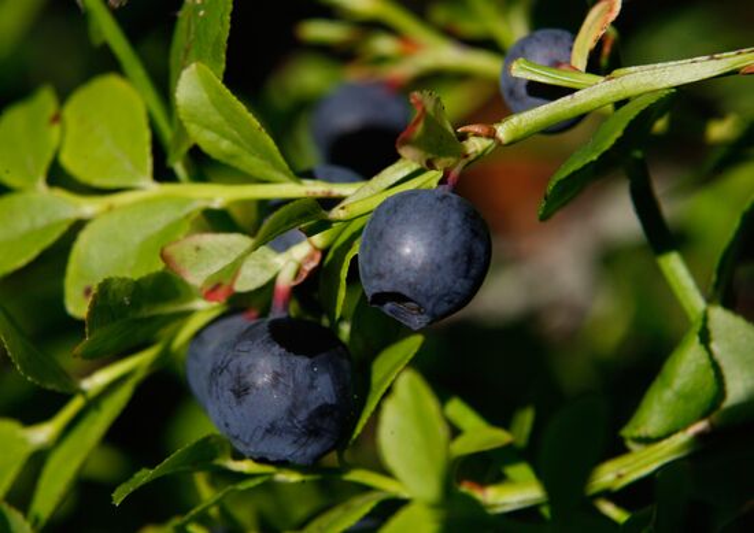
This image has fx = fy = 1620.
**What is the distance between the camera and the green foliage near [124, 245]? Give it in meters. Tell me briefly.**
Depth: 0.106 meters.

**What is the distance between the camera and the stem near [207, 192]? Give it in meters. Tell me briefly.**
Depth: 0.104 meters.

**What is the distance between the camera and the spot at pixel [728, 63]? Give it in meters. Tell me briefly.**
Depth: 0.088 meters.

